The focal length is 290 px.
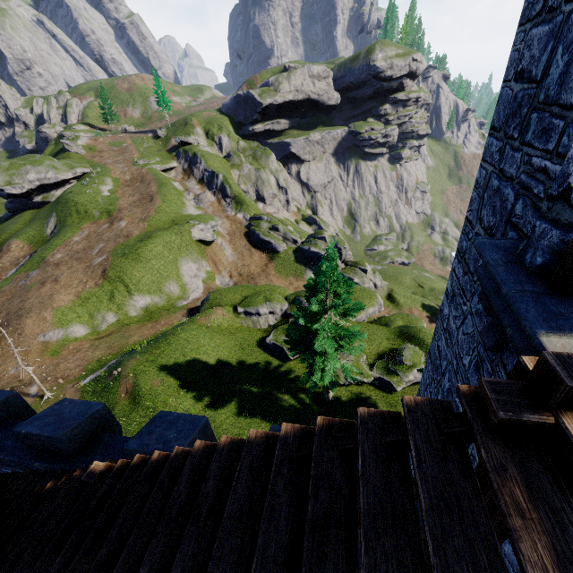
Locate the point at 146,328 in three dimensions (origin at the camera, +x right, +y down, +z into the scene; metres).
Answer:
(-14.99, 4.45, 30.66)

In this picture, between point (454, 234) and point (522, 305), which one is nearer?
point (522, 305)

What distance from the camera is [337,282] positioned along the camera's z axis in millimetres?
15406

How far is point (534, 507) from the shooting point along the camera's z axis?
1.40m

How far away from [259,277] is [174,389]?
22243 mm

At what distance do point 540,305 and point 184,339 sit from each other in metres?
24.7

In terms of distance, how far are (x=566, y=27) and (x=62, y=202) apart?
55.3 m

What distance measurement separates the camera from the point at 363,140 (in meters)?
69.4

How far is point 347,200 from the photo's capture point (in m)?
73.6

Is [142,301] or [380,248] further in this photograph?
[380,248]

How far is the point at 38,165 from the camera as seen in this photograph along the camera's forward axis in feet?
155

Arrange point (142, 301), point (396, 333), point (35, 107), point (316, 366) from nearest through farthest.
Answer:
point (316, 366) → point (396, 333) → point (142, 301) → point (35, 107)

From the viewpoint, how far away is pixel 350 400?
2141 centimetres

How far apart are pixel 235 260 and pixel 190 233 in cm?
752

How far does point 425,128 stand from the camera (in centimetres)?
7688

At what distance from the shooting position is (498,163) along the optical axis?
4145 mm

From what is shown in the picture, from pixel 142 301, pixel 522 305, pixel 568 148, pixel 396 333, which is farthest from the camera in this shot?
pixel 142 301

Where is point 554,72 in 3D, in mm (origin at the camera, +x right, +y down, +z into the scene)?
(2784, -2217, 2975)

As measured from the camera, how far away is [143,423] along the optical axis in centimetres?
1947

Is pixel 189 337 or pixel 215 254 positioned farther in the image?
pixel 215 254

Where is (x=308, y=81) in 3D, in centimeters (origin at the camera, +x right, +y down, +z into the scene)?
(490, -4588, 6397)

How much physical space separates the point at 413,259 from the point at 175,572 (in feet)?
242

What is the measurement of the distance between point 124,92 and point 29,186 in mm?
45355
